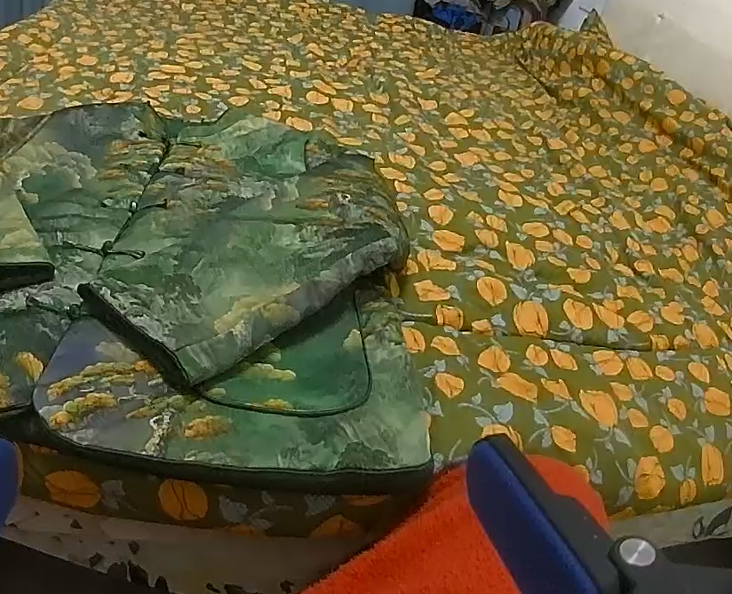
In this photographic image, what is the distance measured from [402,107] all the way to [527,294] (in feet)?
1.88

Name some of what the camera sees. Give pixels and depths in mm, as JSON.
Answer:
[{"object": "hem", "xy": [215, 455], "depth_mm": 327}, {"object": "collar", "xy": [162, 135], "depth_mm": 683}]

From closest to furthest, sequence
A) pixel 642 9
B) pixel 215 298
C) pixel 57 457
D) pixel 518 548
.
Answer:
pixel 518 548
pixel 57 457
pixel 215 298
pixel 642 9

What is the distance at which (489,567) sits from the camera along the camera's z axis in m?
0.27

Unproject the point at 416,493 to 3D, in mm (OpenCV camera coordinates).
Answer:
(41, 142, 379)

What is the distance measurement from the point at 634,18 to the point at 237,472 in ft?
6.33

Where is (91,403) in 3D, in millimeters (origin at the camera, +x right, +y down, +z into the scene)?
(-179, 73, 322)

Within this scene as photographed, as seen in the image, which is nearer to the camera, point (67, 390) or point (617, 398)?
point (67, 390)

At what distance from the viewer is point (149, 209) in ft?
1.76

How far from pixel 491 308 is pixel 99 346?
403 millimetres

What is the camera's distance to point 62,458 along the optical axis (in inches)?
12.53

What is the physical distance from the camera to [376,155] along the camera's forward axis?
0.84 metres

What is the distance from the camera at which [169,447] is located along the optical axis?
32.3 cm

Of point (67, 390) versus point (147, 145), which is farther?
point (147, 145)

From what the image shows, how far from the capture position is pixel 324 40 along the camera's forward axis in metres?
1.34

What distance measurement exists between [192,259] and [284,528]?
241mm

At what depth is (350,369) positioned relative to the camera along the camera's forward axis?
0.42 m

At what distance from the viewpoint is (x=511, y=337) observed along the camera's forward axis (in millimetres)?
561
